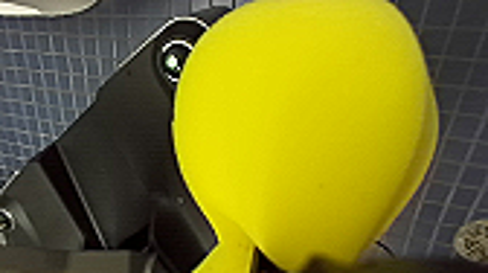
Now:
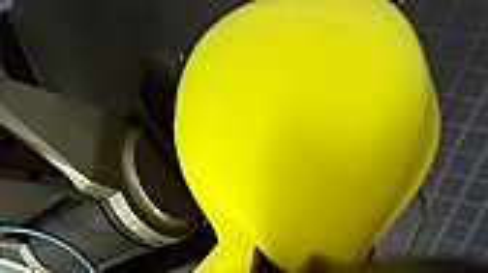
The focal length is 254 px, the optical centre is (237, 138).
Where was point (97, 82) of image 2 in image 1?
[123, 203]
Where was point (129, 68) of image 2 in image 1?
[145, 199]
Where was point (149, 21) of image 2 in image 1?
[158, 177]
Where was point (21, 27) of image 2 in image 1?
[67, 156]
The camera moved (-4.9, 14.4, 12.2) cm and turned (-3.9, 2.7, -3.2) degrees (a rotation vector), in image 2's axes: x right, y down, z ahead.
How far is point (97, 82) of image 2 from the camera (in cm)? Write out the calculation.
Same point in image 1: (123, 203)
Lens distortion: small
With the camera's turn undone = (123, 203) rotated by (3.9, -2.7, 3.2) degrees = (107, 179)
Shift in y = 179 − 82 = 97 px
Pixels from centre = 179 − 138 = 41 px
Depth = (focal length × move down − pixels from centre × move ahead) ÷ shift = (254 × 14.4 − 41 × 12.2) ÷ 97 = (3657.6 − 500.2) ÷ 97 = 3157.4 ÷ 97 = 32.6 cm
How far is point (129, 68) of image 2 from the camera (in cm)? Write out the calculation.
Same point in image 1: (145, 199)
Lens distortion: small
With the camera's turn undone = (145, 199) rotated by (3.9, -2.7, 3.2) degrees = (130, 176)
Shift in y = 176 − 68 = 108 px
Pixels from centre = 176 − 138 = 38 px
Depth = (focal length × move down − pixels from centre × move ahead) ÷ shift = (254 × 14.4 − 38 × 12.2) ÷ 108 = (3657.6 − 463.6) ÷ 108 = 3194 ÷ 108 = 29.6 cm
